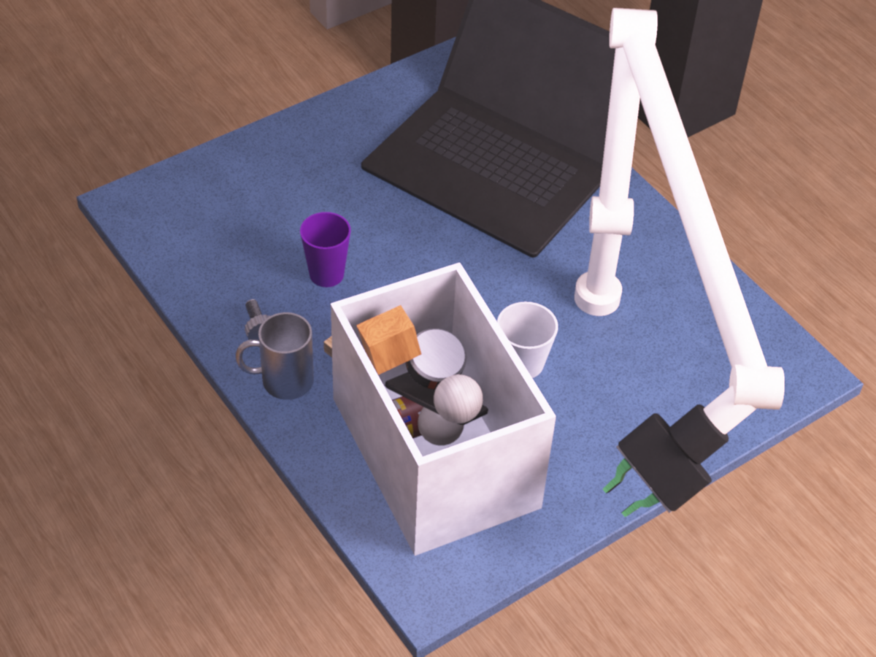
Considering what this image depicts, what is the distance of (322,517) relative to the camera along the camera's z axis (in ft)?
7.311

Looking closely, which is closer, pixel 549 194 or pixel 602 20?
pixel 549 194

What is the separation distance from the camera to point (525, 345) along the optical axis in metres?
2.436

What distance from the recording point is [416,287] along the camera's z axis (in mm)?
2237

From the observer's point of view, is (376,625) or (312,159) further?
(376,625)

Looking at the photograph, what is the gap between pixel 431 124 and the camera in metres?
2.745

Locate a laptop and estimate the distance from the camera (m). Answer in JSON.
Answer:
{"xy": [509, 124], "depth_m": 2.751}

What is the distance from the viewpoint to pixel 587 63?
2.660 meters

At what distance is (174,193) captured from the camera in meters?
2.631

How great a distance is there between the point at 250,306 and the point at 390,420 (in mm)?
444

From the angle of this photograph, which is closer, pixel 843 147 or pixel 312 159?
pixel 312 159

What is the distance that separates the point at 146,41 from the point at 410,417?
2.066m

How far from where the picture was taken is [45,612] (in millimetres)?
2949

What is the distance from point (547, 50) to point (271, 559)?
1114 mm

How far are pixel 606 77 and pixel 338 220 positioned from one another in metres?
0.538

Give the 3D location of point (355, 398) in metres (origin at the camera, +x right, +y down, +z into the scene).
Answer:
(-0.117, 0.099, 2.230)

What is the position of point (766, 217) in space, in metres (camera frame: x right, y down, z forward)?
(0.773, -0.262, 3.685)

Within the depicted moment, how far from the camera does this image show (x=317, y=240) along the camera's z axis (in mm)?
2504
